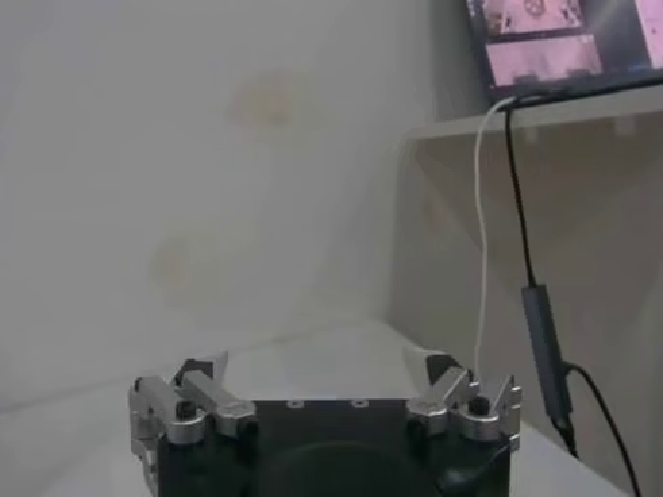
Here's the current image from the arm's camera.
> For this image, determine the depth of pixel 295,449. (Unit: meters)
approximately 0.137 m
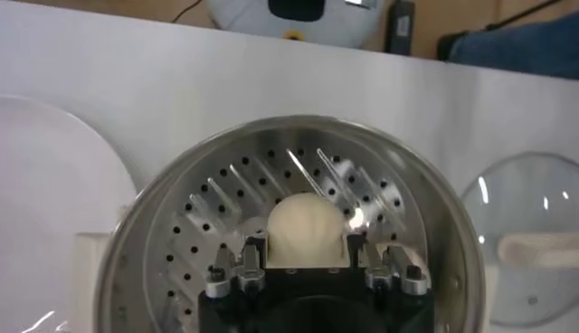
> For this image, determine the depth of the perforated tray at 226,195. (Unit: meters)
approximately 0.278 m
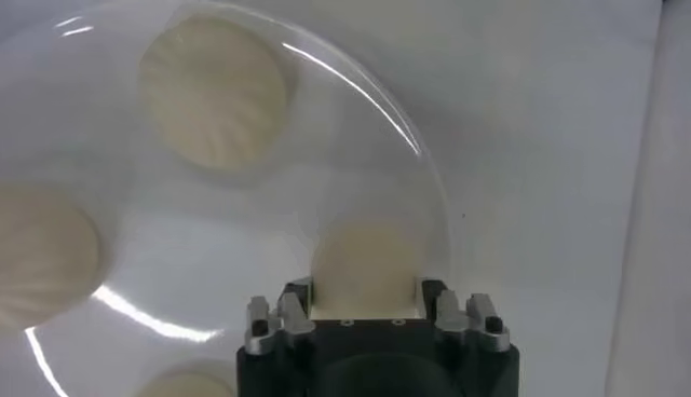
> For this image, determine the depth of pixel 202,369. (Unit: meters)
approximately 0.237 m
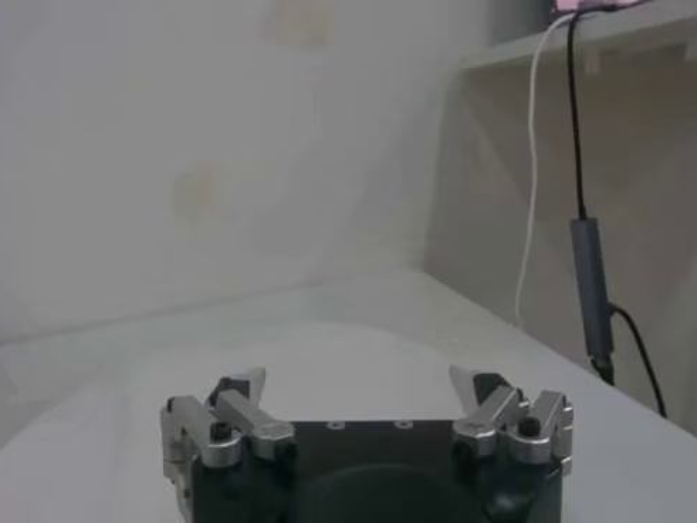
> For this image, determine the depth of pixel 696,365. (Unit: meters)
approximately 0.908 m
